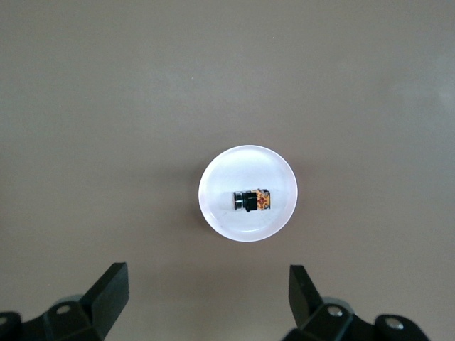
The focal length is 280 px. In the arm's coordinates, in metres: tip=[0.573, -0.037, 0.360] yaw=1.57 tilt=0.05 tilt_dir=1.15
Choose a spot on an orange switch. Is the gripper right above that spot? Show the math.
Orange switch: pixel (252, 202)
Where the gripper would land: (213, 178)
Gap right in the picture ≈ 0.069 m
Gap up in the picture ≈ -0.041 m
Picture right, in the arm's axes = (cos(yaw), sin(yaw)) = (cos(1.57), sin(1.57)) = (0.001, 1.000)
Picture up, in the arm's axes = (-sin(yaw), cos(yaw)) = (-1.000, 0.001)
Move = gap right * picture right + gap up * picture up = 0.069 * (0.001, 1.000) + (-0.041) * (-1.000, 0.001) = (0.041, 0.069) m
Goal = tip + move = (0.573, -0.037) + (0.041, 0.069) = (0.614, 0.032) m
Distance to move = sqrt(0.041^2 + 0.069^2) = 0.080 m
Lined up (within 0.02 m)? 0.080 >= 0.02, so no
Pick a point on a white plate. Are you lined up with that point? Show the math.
White plate: pixel (221, 213)
Where the gripper would land: (213, 178)
Gap right in the picture ≈ 0.012 m
Gap up in the picture ≈ -0.068 m
Picture right, in the arm's axes = (cos(yaw), sin(yaw)) = (cos(1.57), sin(1.57)) = (0.001, 1.000)
Picture up, in the arm's axes = (-sin(yaw), cos(yaw)) = (-1.000, 0.001)
Move = gap right * picture right + gap up * picture up = 0.012 * (0.001, 1.000) + (-0.068) * (-1.000, 0.001) = (0.068, 0.012) m
Goal = tip + move = (0.573, -0.037) + (0.068, 0.012) = (0.641, -0.025) m
Distance to move = sqrt(0.068^2 + 0.012^2) = 0.069 m
Lined up (within 0.02 m)? 0.069 >= 0.02, so no
